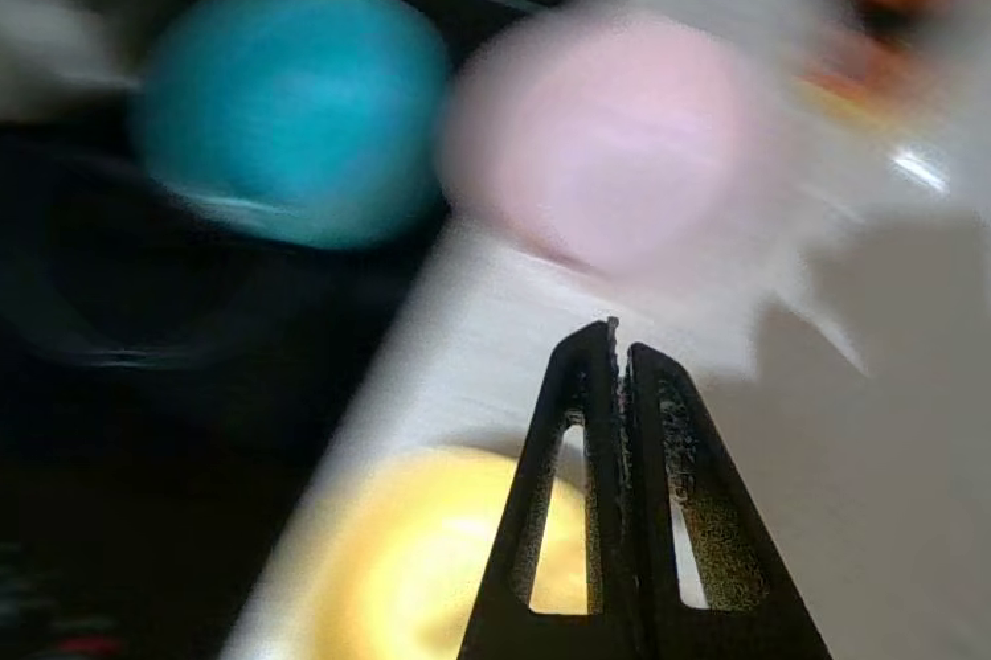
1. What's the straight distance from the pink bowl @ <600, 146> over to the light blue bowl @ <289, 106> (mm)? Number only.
146
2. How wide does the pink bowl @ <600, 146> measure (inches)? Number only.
5.5
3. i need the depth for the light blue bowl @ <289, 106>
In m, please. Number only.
0.401
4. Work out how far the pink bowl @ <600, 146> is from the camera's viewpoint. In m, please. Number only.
0.399
